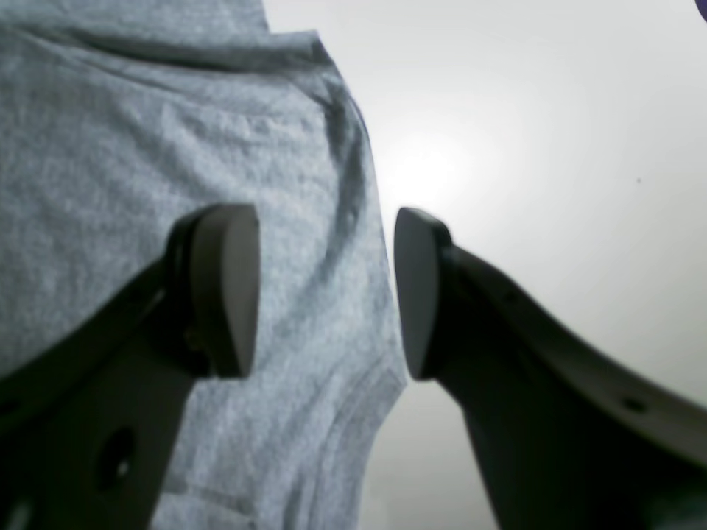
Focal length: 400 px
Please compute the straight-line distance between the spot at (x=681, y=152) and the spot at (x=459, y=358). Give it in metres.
0.427 m

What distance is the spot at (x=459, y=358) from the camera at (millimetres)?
90 mm

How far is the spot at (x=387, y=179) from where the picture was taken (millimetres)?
248 mm

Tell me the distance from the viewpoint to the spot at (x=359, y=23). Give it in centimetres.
24.7 cm

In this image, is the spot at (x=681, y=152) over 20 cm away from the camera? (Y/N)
Y

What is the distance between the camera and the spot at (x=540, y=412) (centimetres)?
6.4 cm

